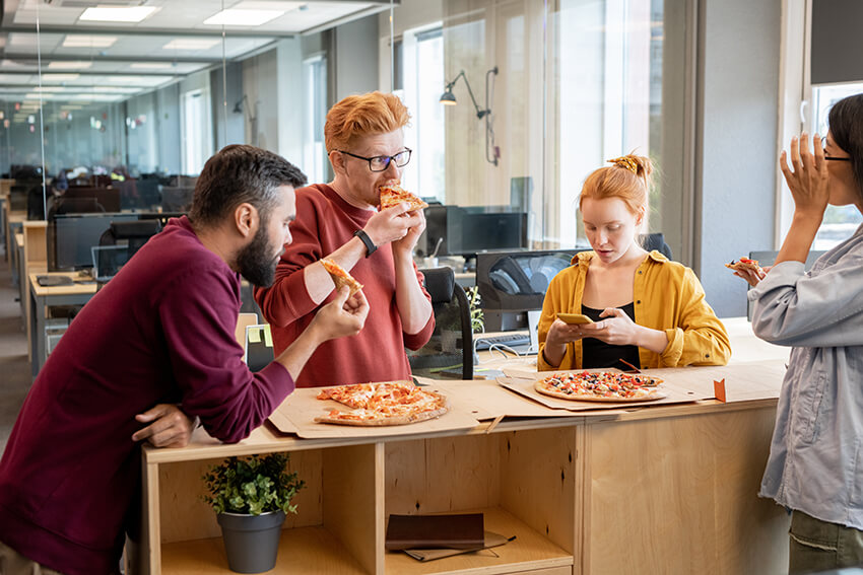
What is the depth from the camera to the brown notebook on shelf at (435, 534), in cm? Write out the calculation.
Edge pixels: (385, 532), (484, 531)
Real size across the line of sight ≈ 22.3 cm
Size in the image = √((484 - 385)² + (532 - 531)²) = 99 px
Focal length ≈ 890 px
Distance = focal length · real size / size in the image = 890 · 22.3 / 99 = 200.5 cm
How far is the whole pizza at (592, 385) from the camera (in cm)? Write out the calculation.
Edge pixels: (534, 385), (663, 386)
Real size across the line of sight ≈ 29.9 cm
Size in the image = √((663 - 534)² + (386 - 385)²) = 129 px
Distance = focal length · real size / size in the image = 890 · 29.9 / 129 = 206.3 cm
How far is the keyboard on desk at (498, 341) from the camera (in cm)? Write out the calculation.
Edge pixels: (474, 341), (529, 339)
Real size across the line of sight ≈ 25.9 cm
Size in the image = √((529 - 474)² + (341 - 339)²) = 55 px
Distance = focal length · real size / size in the image = 890 · 25.9 / 55 = 419.1 cm
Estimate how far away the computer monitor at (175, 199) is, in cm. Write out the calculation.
Edge pixels: (161, 199), (192, 199)
Real size across the line of sight ≈ 21.2 cm
Size in the image = 192 - 161 = 31 px
Distance = focal length · real size / size in the image = 890 · 21.2 / 31 = 608.6 cm
